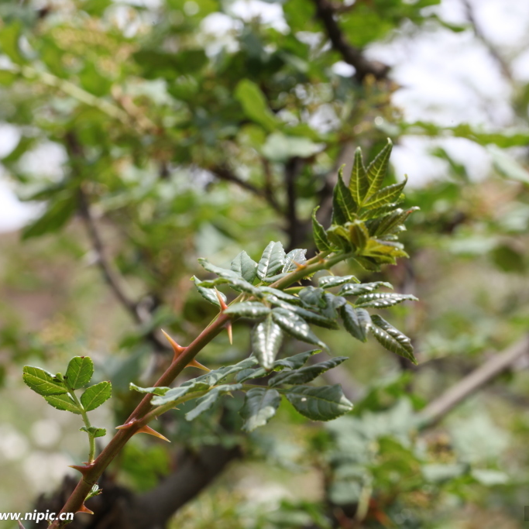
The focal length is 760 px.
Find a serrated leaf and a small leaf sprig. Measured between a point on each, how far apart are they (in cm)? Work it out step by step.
Serrated leaf: pixel (305, 372), depth ≈ 26.5 cm
Small leaf sprig: pixel (68, 395), depth ≈ 27.0 cm
Difference in the image plane ≈ 8.5 cm
Depth difference = 27.0 - 26.5 = 0.5 cm
Straight-line distance = √(difference in the image plane² + depth difference²) = √(8.5² + 0.5²) = 8.5 cm
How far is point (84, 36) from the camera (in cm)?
57.8
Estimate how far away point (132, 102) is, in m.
0.570
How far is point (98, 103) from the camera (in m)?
0.534
